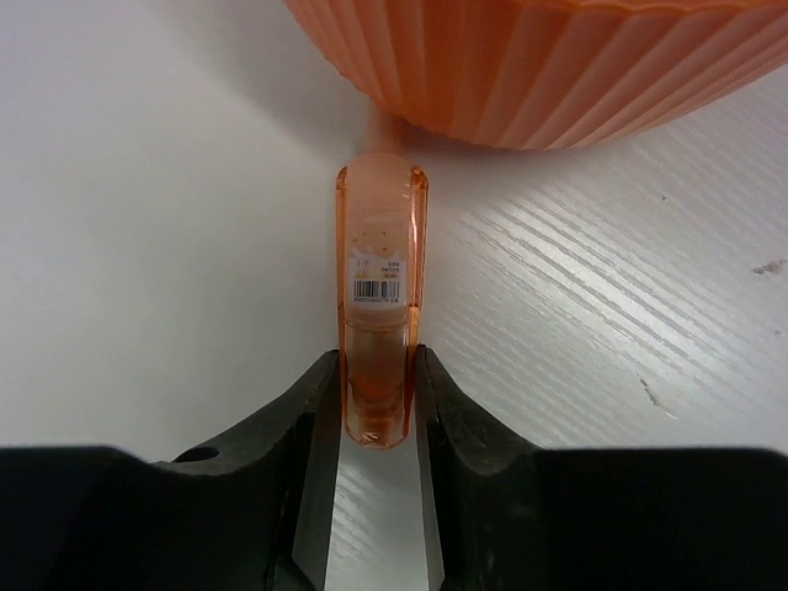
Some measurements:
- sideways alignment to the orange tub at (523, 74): 2.6 cm to the right
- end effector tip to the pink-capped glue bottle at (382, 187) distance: 5.3 cm
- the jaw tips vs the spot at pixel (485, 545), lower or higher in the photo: higher
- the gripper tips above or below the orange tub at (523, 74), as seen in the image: below
